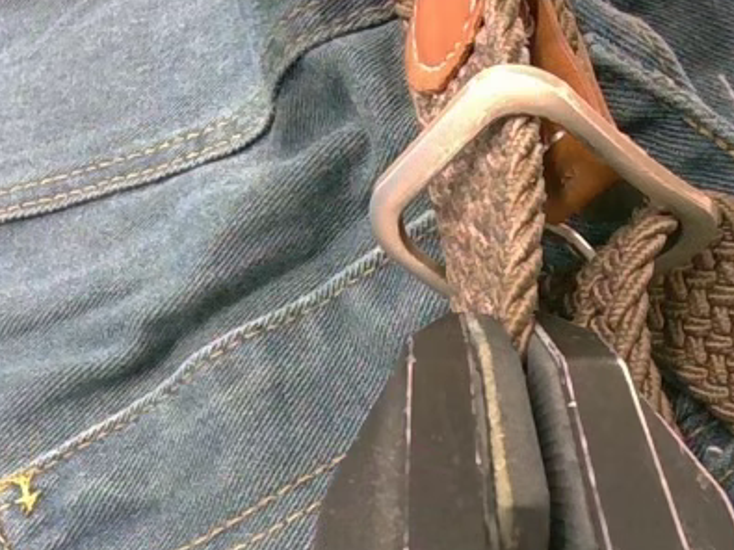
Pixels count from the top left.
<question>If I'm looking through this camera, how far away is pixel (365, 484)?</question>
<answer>63 mm</answer>
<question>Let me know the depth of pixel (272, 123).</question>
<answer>156 mm</answer>
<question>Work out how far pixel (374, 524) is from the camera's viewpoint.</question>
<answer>59 mm</answer>
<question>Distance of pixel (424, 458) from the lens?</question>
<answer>62 mm</answer>
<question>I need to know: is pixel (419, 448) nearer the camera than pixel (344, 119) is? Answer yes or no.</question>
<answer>yes</answer>
